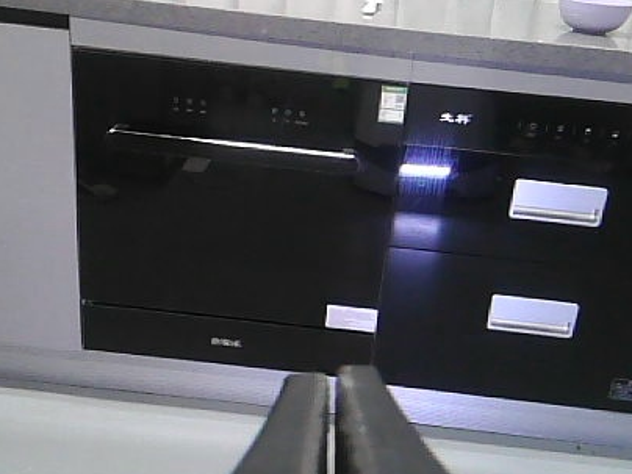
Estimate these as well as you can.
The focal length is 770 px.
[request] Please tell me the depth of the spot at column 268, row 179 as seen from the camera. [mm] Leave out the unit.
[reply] 1405
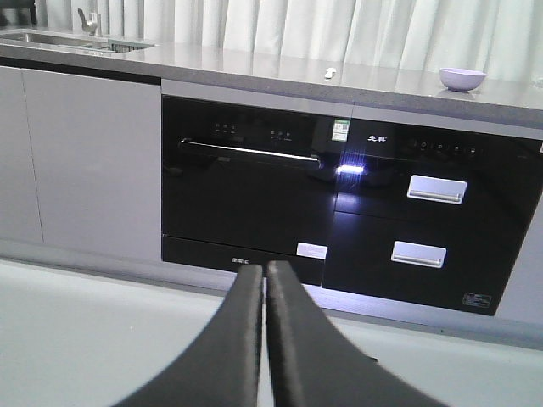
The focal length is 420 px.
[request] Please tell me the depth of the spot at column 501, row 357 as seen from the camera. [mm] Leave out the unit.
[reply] 1402
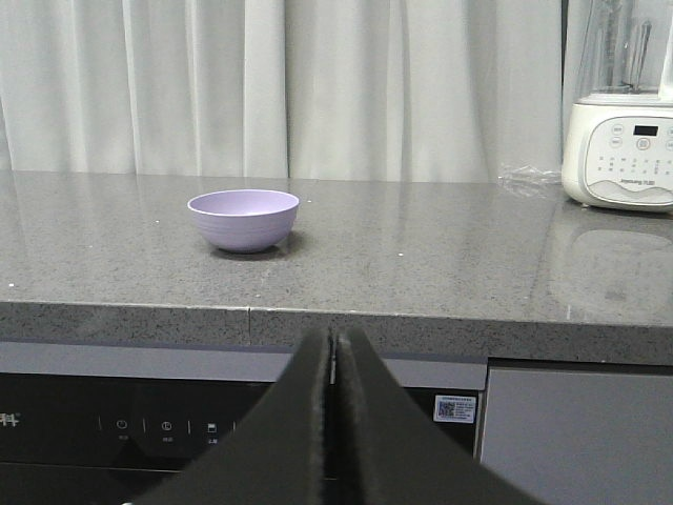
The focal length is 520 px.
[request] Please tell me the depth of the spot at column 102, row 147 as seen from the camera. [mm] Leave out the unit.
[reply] 1116
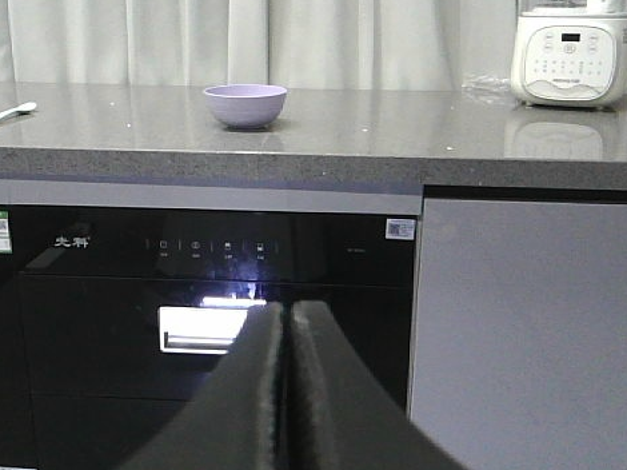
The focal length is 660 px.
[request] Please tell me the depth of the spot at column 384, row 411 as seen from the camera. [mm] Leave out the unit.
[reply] 88
